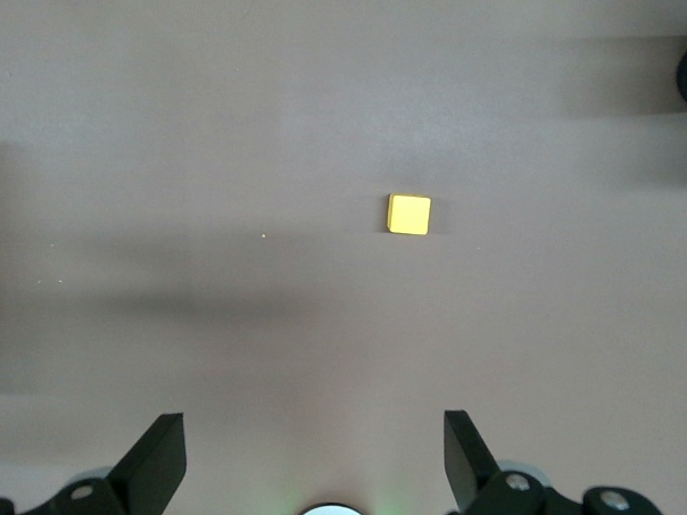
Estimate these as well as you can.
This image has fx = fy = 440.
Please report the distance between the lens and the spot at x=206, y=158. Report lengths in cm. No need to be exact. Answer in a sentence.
The camera is 62 centimeters from the spot at x=206, y=158.

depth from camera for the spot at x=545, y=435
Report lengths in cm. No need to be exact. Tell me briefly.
70 centimeters from the camera.

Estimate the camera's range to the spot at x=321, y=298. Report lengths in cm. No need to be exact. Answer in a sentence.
The camera is 66 centimeters from the spot at x=321, y=298.

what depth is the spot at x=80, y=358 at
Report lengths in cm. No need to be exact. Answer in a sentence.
It's roughly 68 centimeters from the lens.

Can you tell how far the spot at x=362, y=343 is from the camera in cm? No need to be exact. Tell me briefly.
Close to 67 centimeters.

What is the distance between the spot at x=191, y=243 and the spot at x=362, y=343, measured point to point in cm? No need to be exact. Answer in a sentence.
It comes to 29 centimeters.

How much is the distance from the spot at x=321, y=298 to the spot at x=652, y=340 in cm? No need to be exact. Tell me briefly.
Best guess: 51 centimeters.

